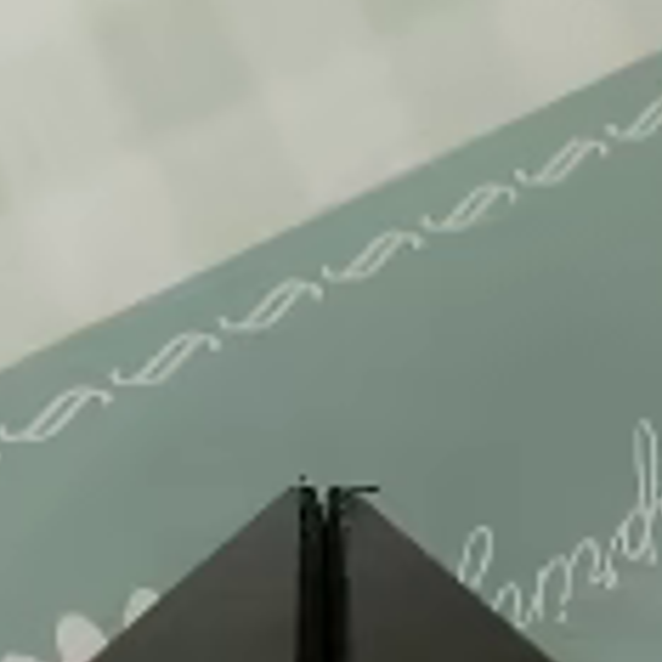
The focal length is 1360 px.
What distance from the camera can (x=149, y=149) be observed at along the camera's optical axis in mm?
379

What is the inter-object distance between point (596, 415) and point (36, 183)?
0.183m

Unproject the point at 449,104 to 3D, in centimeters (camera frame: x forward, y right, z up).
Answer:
(40.7, 3.6, 6.8)

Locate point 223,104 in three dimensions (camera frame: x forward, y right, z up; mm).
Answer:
(386, -30, 64)

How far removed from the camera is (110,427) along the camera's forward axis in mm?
375

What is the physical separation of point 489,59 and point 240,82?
78 mm

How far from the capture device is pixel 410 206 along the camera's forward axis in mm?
403

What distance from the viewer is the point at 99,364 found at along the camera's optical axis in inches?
14.73

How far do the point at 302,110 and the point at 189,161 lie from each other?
0.121 feet

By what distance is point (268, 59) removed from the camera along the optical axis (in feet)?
1.279

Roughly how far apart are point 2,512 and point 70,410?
0.107 ft

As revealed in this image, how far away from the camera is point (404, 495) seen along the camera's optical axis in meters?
0.402

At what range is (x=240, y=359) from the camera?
1.267 ft

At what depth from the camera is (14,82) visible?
14.48 inches

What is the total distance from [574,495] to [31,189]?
0.613ft

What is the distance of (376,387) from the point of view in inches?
15.71

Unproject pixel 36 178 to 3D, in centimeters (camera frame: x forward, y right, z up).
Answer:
(37.0, -8.0, 4.2)
